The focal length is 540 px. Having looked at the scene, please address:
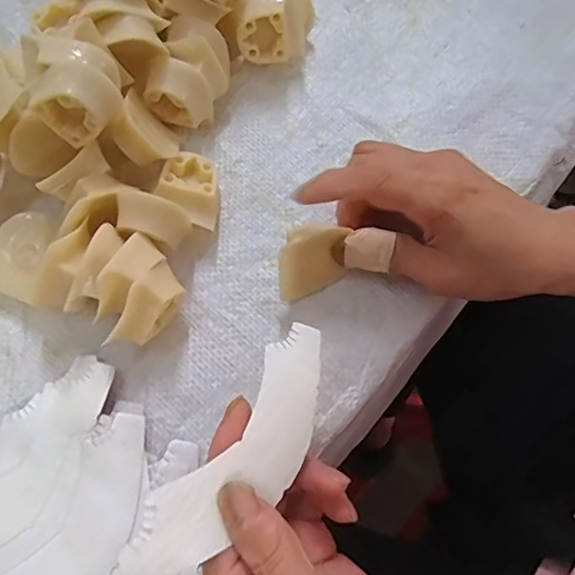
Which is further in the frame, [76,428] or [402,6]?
[402,6]

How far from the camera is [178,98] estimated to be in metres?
0.293

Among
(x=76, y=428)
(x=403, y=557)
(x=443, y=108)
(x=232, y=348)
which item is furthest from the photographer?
(x=403, y=557)

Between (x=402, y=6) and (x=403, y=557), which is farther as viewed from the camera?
(x=403, y=557)

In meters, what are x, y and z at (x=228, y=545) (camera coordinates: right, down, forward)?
(-0.021, 0.093, 0.198)

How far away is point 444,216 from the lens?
0.243 m

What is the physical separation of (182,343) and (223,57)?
16.9 centimetres

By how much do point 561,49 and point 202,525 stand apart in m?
0.363

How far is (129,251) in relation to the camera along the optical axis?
257 millimetres

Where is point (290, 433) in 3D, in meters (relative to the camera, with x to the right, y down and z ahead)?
(0.001, 0.059, 0.222)

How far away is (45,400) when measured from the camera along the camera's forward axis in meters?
0.274

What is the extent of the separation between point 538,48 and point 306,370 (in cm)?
28.0

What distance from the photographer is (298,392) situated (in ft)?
0.748

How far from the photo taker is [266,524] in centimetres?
19.3

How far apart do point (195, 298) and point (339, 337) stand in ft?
0.267

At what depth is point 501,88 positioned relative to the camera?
341mm

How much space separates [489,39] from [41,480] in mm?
373

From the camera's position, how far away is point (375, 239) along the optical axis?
27.3 centimetres

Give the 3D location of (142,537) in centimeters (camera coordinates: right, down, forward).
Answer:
(-4.9, 8.4, 18.4)

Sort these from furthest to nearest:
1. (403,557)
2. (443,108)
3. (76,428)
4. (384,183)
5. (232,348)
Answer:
(403,557), (443,108), (232,348), (76,428), (384,183)

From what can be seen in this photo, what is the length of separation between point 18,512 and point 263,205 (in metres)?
0.200

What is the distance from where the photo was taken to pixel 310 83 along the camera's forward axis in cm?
34.2

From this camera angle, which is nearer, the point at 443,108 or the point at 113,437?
the point at 113,437
